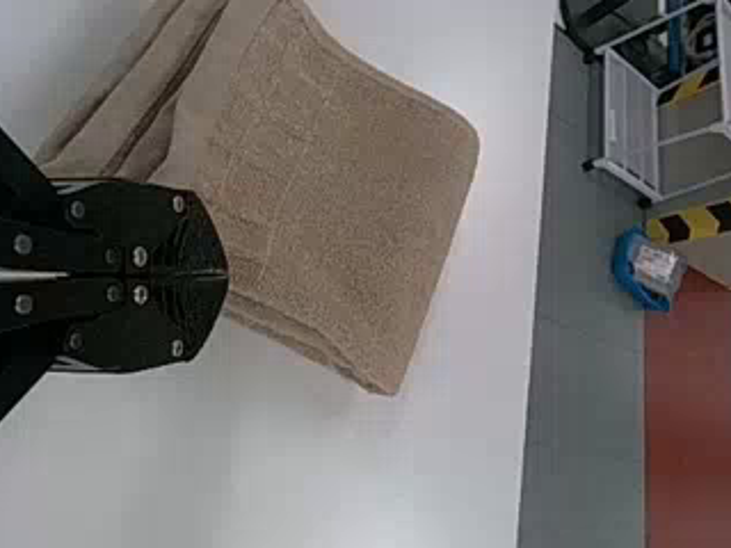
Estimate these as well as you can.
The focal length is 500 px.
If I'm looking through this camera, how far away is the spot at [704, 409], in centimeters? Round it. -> The depth of the spot at [704, 409] is 208 centimeters.
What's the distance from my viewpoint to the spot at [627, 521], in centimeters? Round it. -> From where the picture was taken, the spot at [627, 521] is about 166 centimeters away.
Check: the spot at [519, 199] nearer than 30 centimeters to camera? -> no
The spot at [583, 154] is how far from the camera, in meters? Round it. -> Relative to the camera, the spot at [583, 154] sits at a depth of 1.90 meters.
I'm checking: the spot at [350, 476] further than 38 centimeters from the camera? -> no
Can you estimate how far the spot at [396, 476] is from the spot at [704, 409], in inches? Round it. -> The vector from the spot at [704, 409] to the spot at [396, 476] has a length of 93 inches.
